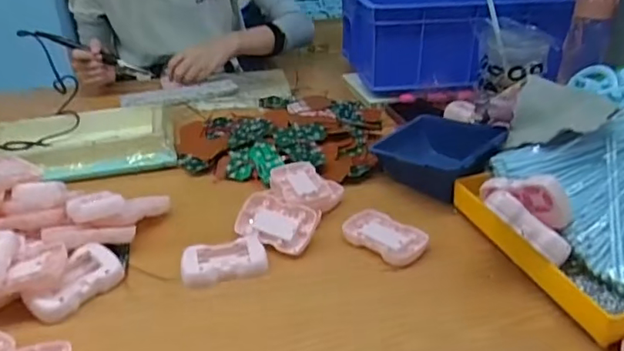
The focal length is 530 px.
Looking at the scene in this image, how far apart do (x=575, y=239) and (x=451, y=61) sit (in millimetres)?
450

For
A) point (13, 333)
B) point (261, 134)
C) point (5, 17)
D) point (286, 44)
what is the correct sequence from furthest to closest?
point (5, 17)
point (286, 44)
point (261, 134)
point (13, 333)

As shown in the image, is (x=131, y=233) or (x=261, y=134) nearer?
(x=131, y=233)

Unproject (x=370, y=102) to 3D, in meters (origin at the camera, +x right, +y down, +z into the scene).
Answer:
(0.100, -0.125, 0.906)

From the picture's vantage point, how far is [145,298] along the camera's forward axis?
51.6 cm

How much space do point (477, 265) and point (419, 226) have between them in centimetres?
8.3

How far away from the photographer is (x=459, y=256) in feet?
1.808

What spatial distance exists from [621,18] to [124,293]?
721 millimetres

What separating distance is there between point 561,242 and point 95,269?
442 mm

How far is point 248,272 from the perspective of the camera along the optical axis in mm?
533

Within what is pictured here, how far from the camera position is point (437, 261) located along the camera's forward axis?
54.8cm

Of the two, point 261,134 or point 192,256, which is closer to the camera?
point 192,256

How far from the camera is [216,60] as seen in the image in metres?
0.991

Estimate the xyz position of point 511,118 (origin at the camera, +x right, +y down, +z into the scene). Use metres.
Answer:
(0.244, -0.070, 0.646)

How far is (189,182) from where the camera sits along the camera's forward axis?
0.703 meters

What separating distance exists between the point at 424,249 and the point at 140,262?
0.980ft

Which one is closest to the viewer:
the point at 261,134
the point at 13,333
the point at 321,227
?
the point at 13,333

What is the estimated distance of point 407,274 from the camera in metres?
0.534

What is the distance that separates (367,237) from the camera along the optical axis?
0.568m

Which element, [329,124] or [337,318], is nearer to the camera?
[337,318]

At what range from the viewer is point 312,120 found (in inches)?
30.57

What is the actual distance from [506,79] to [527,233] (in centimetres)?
38.9

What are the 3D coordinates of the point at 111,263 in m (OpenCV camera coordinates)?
(-0.199, 0.087, 0.524)
